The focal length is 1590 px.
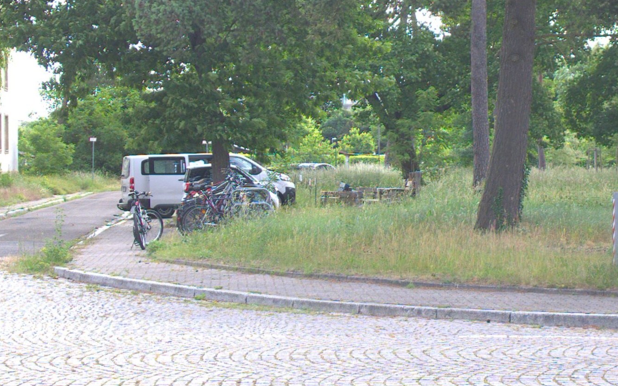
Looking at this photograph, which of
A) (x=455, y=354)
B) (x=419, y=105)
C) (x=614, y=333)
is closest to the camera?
(x=455, y=354)

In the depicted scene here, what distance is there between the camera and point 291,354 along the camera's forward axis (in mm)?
12379

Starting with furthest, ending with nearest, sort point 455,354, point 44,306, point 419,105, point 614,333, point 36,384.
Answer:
point 419,105 > point 44,306 > point 614,333 > point 455,354 > point 36,384

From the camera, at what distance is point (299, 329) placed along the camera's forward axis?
579 inches

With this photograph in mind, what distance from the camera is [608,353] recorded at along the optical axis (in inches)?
496

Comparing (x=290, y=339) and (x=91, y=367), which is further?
(x=290, y=339)

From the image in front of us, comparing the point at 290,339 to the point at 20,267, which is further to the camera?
the point at 20,267

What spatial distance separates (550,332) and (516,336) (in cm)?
112

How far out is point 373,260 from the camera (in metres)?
20.4

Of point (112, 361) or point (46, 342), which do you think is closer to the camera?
point (112, 361)

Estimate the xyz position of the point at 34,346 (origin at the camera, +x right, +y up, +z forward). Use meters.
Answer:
(-2.26, -1.25, 13.08)

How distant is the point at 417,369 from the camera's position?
451 inches

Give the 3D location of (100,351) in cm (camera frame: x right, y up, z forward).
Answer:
(-166, -126, 1270)

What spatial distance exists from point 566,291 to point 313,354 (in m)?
5.90

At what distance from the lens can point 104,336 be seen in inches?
552

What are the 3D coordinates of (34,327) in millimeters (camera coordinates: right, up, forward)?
(-2575, -1257, 14928)

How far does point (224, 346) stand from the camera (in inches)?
513

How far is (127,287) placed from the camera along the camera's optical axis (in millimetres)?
20463

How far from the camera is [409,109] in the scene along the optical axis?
6036 centimetres

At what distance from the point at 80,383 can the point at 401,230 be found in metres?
14.4

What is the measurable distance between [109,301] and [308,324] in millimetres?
3605

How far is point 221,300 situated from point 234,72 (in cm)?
1849

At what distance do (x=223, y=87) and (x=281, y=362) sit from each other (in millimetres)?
24863
